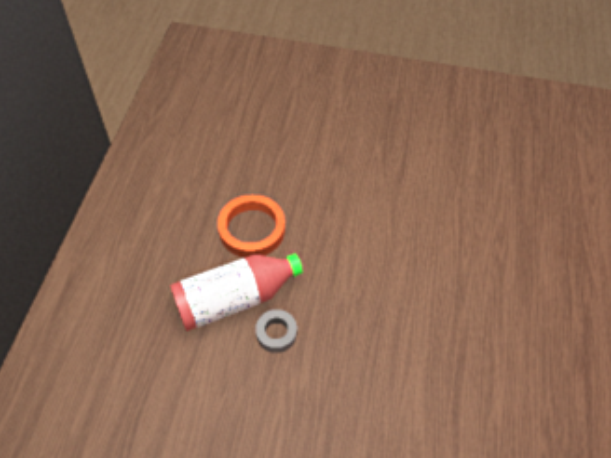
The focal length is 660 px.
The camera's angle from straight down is 33°.
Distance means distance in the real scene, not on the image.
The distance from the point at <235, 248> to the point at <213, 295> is 11 centimetres.
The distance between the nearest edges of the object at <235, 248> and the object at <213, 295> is 2 centimetres.
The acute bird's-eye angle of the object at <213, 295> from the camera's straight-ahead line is 65°.
